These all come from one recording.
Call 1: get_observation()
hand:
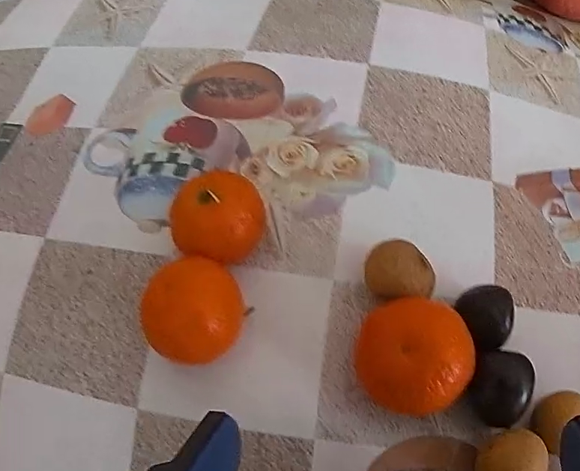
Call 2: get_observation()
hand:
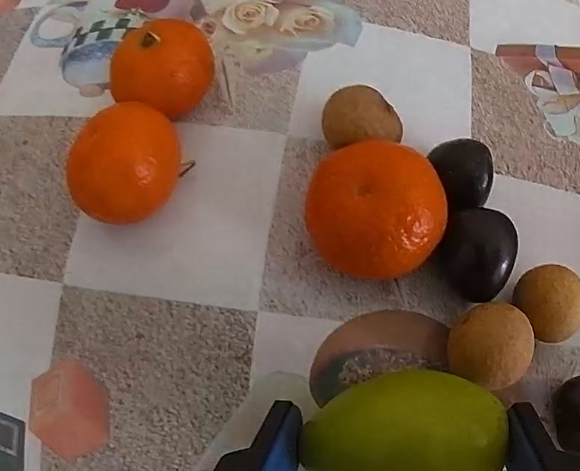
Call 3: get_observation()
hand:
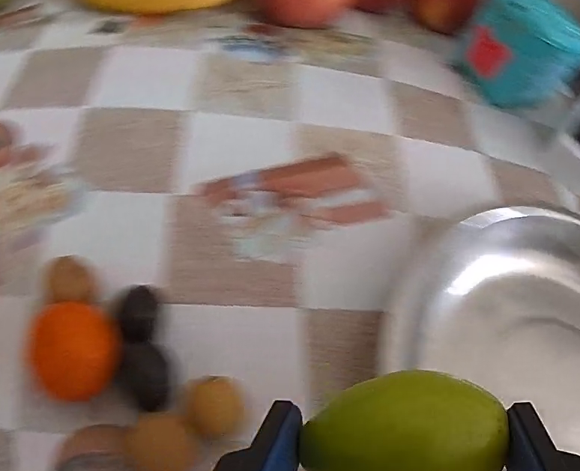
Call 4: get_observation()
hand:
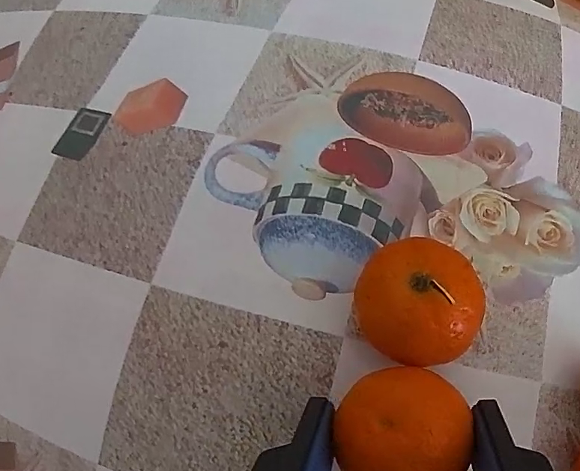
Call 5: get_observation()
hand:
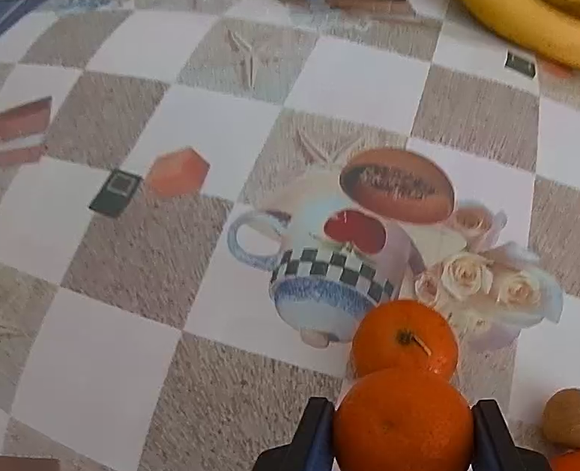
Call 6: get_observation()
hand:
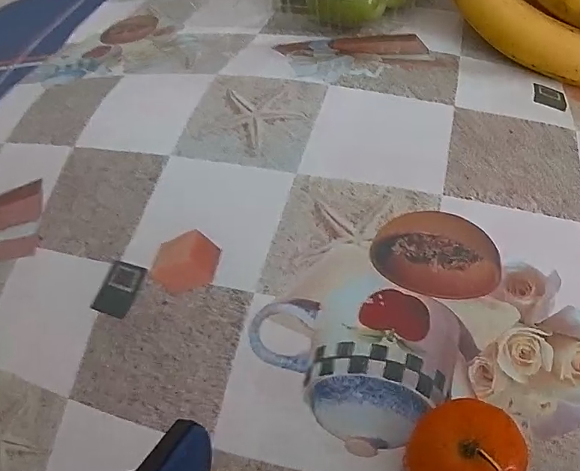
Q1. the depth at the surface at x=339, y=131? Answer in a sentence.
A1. The image puts the surface at x=339, y=131 at a depth of 22.6 centimetres.

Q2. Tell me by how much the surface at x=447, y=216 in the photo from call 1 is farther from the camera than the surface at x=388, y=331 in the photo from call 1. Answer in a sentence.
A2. The front-to-back separation from the surface at x=388, y=331 in the photo from call 1 back to the surface at x=447, y=216 in the photo from call 1 is 5.3 centimetres.

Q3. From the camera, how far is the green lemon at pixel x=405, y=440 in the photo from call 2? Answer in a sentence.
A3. Seen from the camera, the green lemon at pixel x=405, y=440 in the photo from call 2 lies at a depth of 9.5 centimetres.

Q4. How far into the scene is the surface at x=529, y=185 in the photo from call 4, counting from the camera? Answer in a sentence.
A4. The camera sees the surface at x=529, y=185 in the photo from call 4 at a depth of 16.0 centimetres.

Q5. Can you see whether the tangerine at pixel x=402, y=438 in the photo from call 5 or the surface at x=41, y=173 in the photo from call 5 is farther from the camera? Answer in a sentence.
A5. Ranking the tangerine at pixel x=402, y=438 in the photo from call 5 and the surface at x=41, y=173 in the photo from call 5 by depth, the farther comes out as the surface at x=41, y=173 in the photo from call 5.

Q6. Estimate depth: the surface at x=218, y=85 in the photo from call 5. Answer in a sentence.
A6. The surface at x=218, y=85 in the photo from call 5 appears at a camera distance of 24.6 centimetres.

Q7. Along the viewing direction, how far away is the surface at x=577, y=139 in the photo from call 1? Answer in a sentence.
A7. Looking through the camera, the surface at x=577, y=139 in the photo from call 1 is about 21.8 centimetres away.

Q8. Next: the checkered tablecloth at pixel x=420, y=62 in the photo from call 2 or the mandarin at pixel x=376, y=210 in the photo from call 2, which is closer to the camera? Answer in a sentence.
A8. In the comparison between the checkered tablecloth at pixel x=420, y=62 in the photo from call 2 and the mandarin at pixel x=376, y=210 in the photo from call 2, the closer to the camera is the mandarin.

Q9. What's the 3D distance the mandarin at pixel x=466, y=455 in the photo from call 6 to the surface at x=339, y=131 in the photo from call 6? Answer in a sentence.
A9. The 3D distance between the mandarin at pixel x=466, y=455 in the photo from call 6 and the surface at x=339, y=131 in the photo from call 6 comes to 16.3 centimetres.

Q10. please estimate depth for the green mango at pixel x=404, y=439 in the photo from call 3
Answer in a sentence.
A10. Looking through the camera, the green mango at pixel x=404, y=439 in the photo from call 3 is about 9.4 centimetres away.

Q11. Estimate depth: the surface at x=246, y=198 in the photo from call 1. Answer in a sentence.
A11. The z-distance from the camera to the surface at x=246, y=198 in the photo from call 1 is 16.9 centimetres.

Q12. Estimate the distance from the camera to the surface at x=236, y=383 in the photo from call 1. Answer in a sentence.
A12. Looking through the camera, the surface at x=236, y=383 in the photo from call 1 is about 16.4 centimetres away.

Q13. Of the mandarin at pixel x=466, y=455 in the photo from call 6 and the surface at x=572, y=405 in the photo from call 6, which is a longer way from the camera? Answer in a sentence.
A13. Between the mandarin at pixel x=466, y=455 in the photo from call 6 and the surface at x=572, y=405 in the photo from call 6, the object deeper in the scene is the surface at x=572, y=405 in the photo from call 6.

